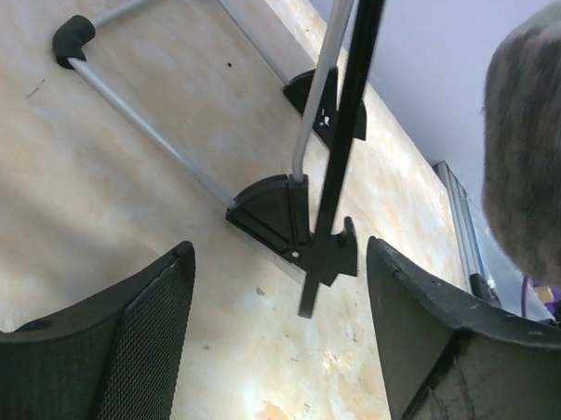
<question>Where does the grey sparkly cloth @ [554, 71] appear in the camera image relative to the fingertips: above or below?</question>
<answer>The grey sparkly cloth @ [554, 71] appears above the fingertips in the camera image.</answer>
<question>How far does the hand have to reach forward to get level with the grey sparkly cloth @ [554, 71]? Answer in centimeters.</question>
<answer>7.1 cm or so.</answer>
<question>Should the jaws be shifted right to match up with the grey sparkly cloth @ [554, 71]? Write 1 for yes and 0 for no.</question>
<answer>1</answer>
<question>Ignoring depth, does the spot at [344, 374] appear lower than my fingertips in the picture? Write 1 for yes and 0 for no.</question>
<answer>1.</answer>
